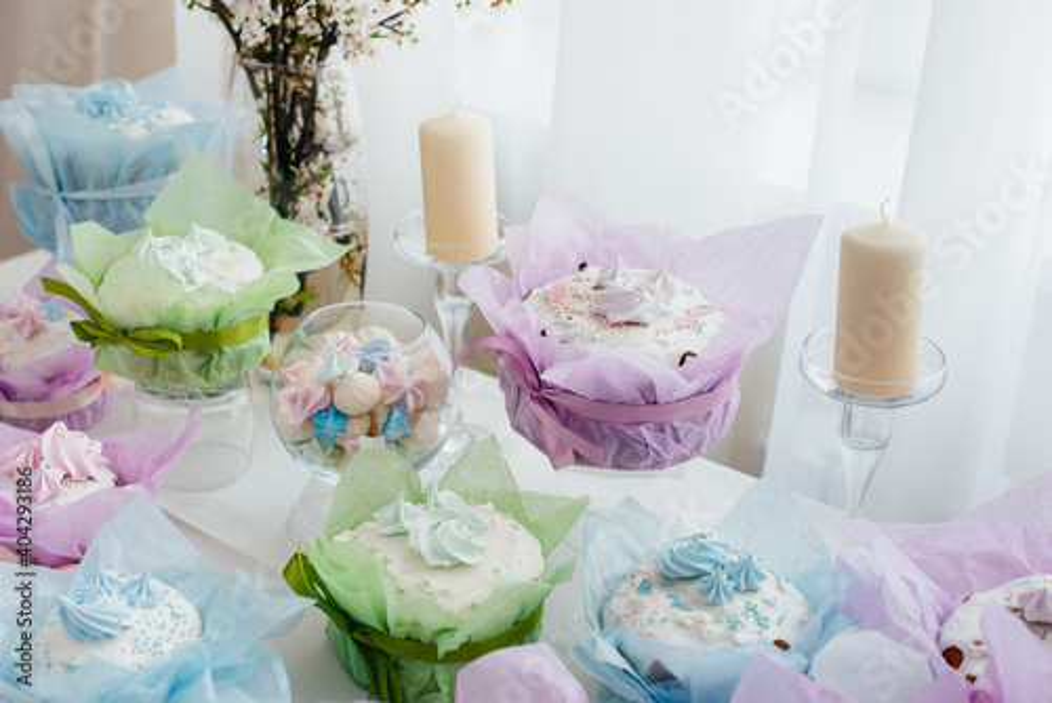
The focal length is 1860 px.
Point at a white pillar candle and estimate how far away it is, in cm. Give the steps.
Location: (880, 308)
Edges: (874, 396), (884, 219)
Size in the image = sqrt((884 - 874)**2 + (396 - 219)**2) = 177 px
True size ~ 11.2 cm
Distance = focal length * true size / size in the image = 1860 * 11.2 / 177 = 117.7 cm
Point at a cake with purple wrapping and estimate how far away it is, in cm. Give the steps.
Location: (628, 312)
Edges: (527, 299), (720, 323)
Size in the image = sqrt((720 - 527)**2 + (323 - 299)**2) = 194 px
True size ~ 13.0 cm
Distance = focal length * true size / size in the image = 1860 * 13.0 / 194 = 124.6 cm
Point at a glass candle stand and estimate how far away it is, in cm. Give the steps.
Location: (449, 312)
Edges: (421, 211), (461, 453)
Size in the image = sqrt((461 - 421)**2 + (453 - 211)**2) = 245 px
True size ~ 19.0 cm
Distance = focal length * true size / size in the image = 1860 * 19.0 / 245 = 144.2 cm
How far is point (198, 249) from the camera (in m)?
1.34
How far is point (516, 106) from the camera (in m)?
1.78
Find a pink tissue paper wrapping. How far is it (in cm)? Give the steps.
Location: (625, 371)
Edges: (503, 363), (798, 278)
Size in the image = sqrt((798 - 503)**2 + (363 - 278)**2) = 307 px
True size ~ 21.1 cm
Distance = focal length * true size / size in the image = 1860 * 21.1 / 307 = 127.8 cm
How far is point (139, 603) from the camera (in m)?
1.09
